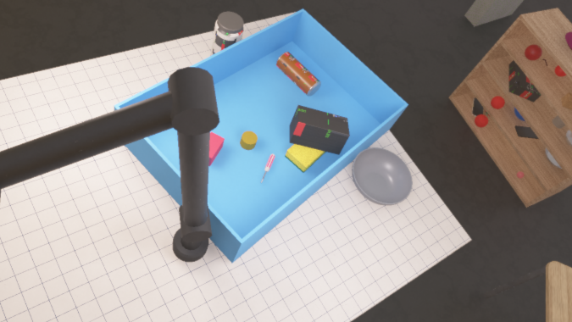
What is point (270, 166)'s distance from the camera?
1.14m

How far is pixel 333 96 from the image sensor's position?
1.32 m

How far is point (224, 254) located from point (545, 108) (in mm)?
2214

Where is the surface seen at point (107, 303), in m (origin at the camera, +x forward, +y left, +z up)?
(0.902, 0.343, -0.275)

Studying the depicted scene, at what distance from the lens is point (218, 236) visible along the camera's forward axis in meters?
0.97

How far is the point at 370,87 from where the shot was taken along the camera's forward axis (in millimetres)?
1268

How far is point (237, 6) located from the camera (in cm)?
279.5

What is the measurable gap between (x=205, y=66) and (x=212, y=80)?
1.911 ft

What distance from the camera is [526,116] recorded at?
7.966 ft

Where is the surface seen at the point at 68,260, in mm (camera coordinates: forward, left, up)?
(925, 427, -196)

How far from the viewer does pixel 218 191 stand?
107.9 centimetres

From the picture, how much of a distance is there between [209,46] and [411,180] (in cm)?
66.2

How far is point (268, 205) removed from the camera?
109.2cm

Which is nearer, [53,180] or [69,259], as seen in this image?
[69,259]

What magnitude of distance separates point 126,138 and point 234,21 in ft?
2.27

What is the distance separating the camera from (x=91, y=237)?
3.144 ft

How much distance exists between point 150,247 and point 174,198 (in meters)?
0.12

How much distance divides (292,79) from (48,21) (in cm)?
170.9

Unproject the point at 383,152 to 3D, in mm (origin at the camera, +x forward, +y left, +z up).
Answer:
(1215, -257, 21)
